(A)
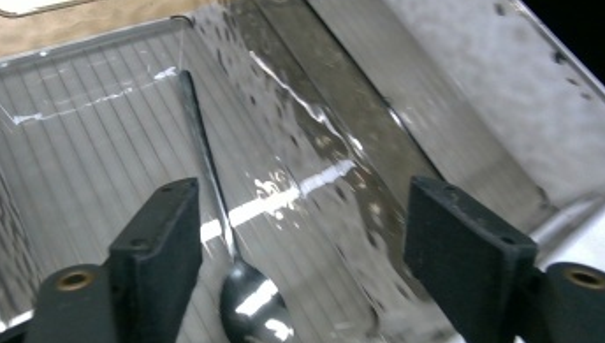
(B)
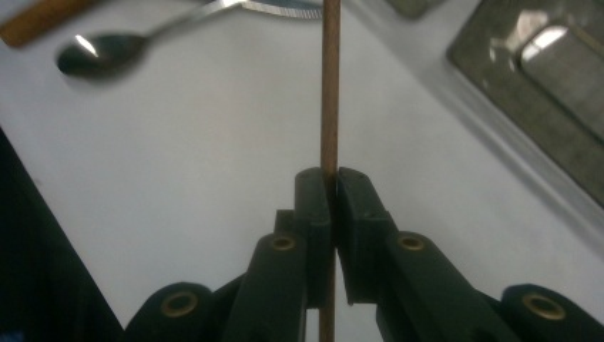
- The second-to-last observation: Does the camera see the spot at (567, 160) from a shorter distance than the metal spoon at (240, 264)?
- No
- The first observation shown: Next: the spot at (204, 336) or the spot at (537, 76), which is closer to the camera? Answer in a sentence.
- Looking at the spot at (204, 336) and the spot at (537, 76), what sits nearer the lens is the spot at (204, 336).
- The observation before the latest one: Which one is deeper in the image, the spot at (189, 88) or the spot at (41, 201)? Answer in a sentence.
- Of the spot at (41, 201) and the spot at (189, 88), the one sitting further away is the spot at (189, 88).
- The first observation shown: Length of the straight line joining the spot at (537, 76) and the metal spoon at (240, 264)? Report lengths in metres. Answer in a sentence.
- distance from the spot at (537, 76) to the metal spoon at (240, 264) is roughly 0.241 meters
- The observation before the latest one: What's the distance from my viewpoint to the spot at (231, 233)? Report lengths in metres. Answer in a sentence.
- As far as I can tell, the spot at (231, 233) is 0.221 meters from the camera.
